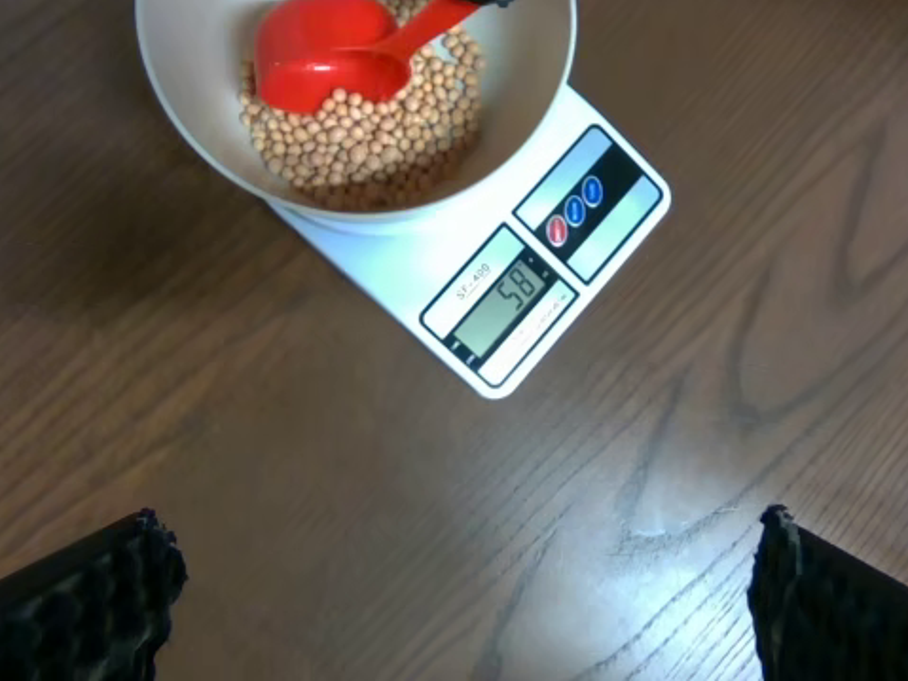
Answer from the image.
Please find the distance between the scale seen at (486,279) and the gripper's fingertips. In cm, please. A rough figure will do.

23 centimetres.

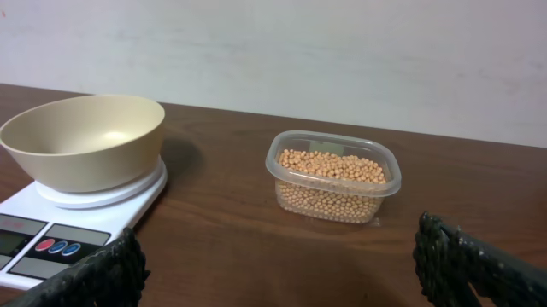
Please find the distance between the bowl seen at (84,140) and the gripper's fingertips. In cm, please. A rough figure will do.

39 centimetres.

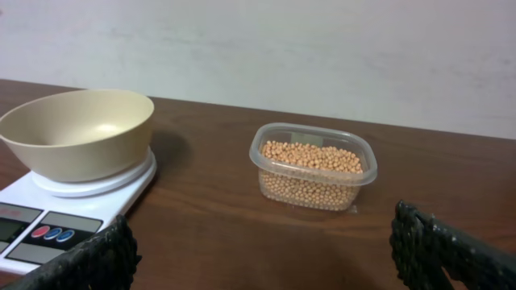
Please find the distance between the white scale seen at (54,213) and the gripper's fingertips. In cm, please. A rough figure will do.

30 centimetres.

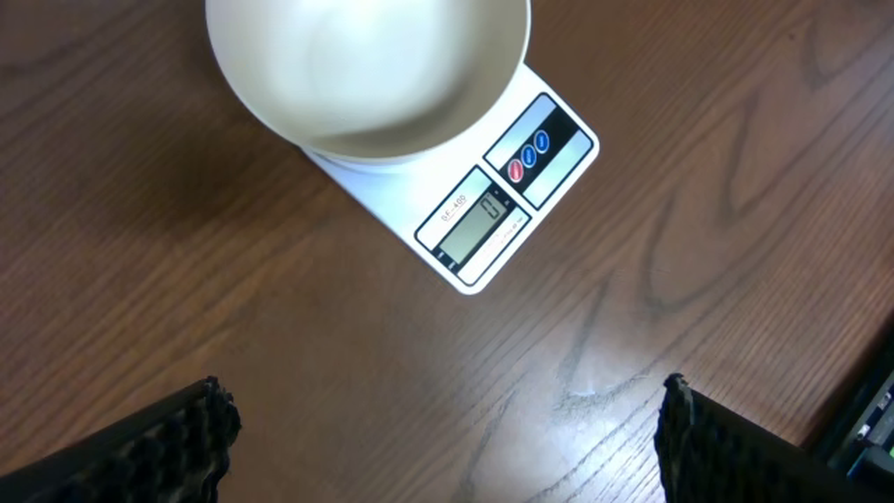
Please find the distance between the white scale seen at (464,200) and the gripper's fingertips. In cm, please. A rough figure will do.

23 centimetres.

